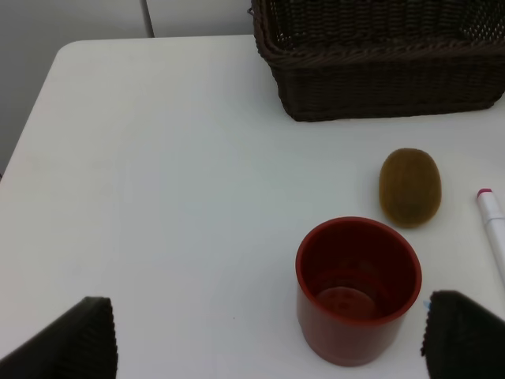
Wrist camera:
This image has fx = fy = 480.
Going by the picture, should the brown kiwi located at 409,185 be shifted right or left to make it more off-centre?
right

If the image were mirrored left-to-right, which side would the white marker located at 493,219 be on relative to the brown kiwi located at 409,185, right or left?
left

Sorting by position in the frame with the highest in the image listed first, which of the red cup located at 358,270 or the brown kiwi located at 409,185 comes first?
the brown kiwi

If a person described the red cup located at 358,270 as being to the left of the white marker located at 493,219 here, did they get it right?
yes

